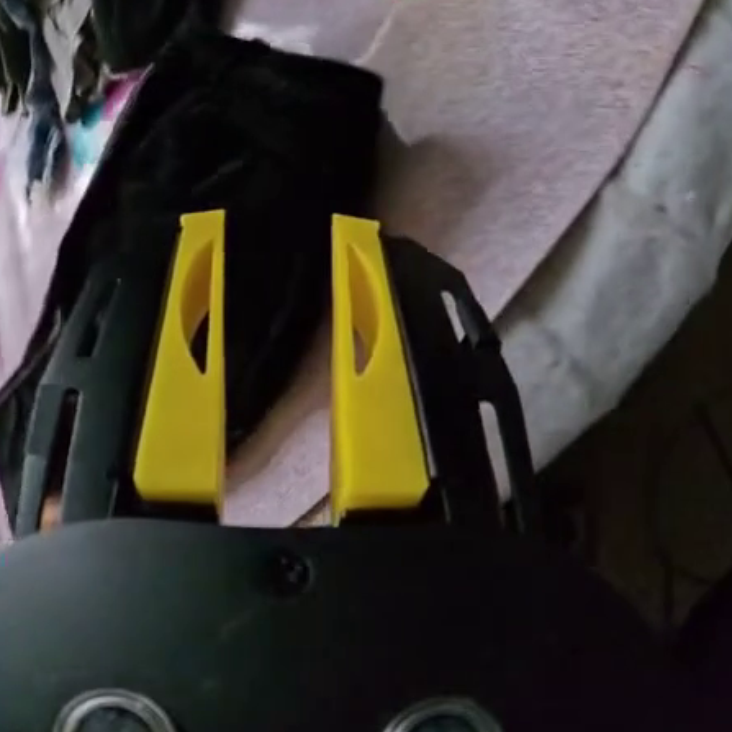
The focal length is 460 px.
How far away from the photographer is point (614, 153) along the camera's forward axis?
0.187 meters

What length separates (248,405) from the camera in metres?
0.295

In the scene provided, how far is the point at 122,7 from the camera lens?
31.7cm

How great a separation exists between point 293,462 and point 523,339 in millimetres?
163

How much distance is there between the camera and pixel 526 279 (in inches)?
8.54

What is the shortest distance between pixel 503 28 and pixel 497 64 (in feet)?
0.073

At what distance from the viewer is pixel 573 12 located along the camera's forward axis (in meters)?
0.179

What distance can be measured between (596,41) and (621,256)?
107 millimetres

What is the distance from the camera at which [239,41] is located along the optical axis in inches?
8.85

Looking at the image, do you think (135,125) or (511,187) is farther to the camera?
(135,125)

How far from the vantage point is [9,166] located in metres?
0.733

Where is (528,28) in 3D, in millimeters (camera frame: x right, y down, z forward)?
(96, -168, 195)

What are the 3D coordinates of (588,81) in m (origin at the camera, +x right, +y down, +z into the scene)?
(0.118, -0.128, 0.186)

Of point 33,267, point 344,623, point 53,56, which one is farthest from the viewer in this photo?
point 33,267

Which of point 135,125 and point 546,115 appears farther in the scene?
point 135,125

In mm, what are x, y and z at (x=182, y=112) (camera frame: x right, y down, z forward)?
(-118, -161, 249)

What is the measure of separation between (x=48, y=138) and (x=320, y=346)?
61.4 centimetres

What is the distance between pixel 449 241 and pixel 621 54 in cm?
13.1

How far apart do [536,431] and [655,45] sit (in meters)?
0.193

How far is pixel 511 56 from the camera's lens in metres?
0.203

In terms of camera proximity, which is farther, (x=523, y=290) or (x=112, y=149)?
(x=112, y=149)

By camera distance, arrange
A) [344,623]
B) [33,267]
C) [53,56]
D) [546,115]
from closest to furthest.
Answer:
[344,623] < [546,115] < [53,56] < [33,267]

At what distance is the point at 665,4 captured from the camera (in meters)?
0.154
